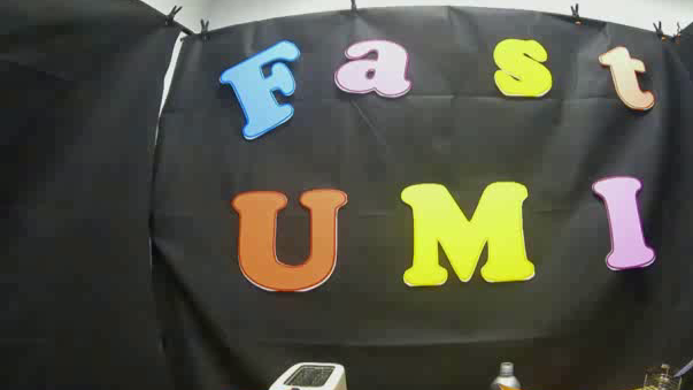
Q: Let me know the depth of the spot at pixel 212,161. Use inches. Answer in a sentence.
A: Judging by eye, the spot at pixel 212,161 is 40.2 inches from the camera.
Q: Find the distance between the spot at pixel 339,75 and the camera. Use inches. Answer in a sentence.
A: The distance from the camera to the spot at pixel 339,75 is 40.8 inches.
Q: How far off is the spot at pixel 476,383 from whoever took this picture, in inches? Tell me briefly.
A: The spot at pixel 476,383 sits 30.3 inches from the camera.
Q: Estimate the camera's range to the spot at pixel 646,180. Use inches. Answer in a sentence.
A: The z-distance from the camera to the spot at pixel 646,180 is 31.0 inches.
Q: Estimate depth: the spot at pixel 326,171. Use inches. Answer in a sentence.
A: The z-distance from the camera to the spot at pixel 326,171 is 38.4 inches.
Q: What's the depth of the spot at pixel 169,147 in this frame, in inches? Answer in a sentence.
A: The spot at pixel 169,147 has a depth from the camera of 41.4 inches.
